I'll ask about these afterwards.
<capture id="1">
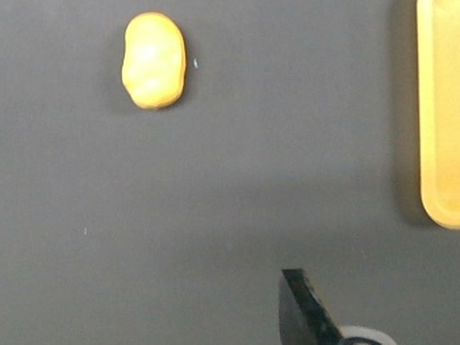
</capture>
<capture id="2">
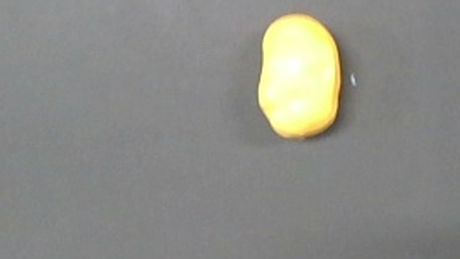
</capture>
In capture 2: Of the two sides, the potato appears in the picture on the right.
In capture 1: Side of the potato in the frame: left.
